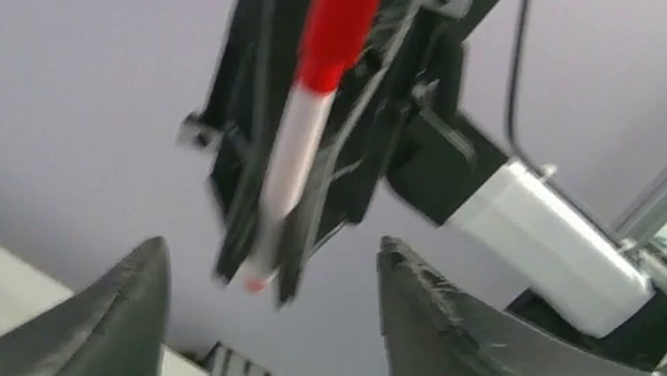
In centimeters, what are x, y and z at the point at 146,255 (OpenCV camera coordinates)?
(-3.9, 1.4, 12.9)

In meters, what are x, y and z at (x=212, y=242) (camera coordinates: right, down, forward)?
(-0.152, 0.068, 0.772)

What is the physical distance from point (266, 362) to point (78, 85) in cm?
42.8

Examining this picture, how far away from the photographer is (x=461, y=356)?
0.274 feet

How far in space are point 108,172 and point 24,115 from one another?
11.8cm

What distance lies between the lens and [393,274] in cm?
13.0

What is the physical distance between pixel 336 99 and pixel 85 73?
58.7cm

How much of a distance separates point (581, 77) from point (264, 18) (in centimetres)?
59.1

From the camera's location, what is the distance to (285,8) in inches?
7.83

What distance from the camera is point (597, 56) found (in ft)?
2.301

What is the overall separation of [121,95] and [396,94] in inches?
21.32

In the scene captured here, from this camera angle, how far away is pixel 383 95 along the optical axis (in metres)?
0.225

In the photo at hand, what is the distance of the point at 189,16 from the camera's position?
2.218 ft

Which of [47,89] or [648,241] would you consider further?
[648,241]

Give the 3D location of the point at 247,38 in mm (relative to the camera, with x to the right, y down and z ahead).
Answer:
(-31, -53, 218)

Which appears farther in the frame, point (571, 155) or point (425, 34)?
point (571, 155)

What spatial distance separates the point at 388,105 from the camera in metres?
0.234

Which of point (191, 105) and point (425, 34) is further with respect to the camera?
point (191, 105)

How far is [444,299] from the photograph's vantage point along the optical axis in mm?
105

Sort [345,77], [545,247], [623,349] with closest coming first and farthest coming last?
1. [345,77]
2. [545,247]
3. [623,349]

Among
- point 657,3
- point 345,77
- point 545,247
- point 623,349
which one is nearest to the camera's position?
point 345,77

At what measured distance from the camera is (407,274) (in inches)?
4.66

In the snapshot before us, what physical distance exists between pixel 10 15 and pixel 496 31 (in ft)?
1.759
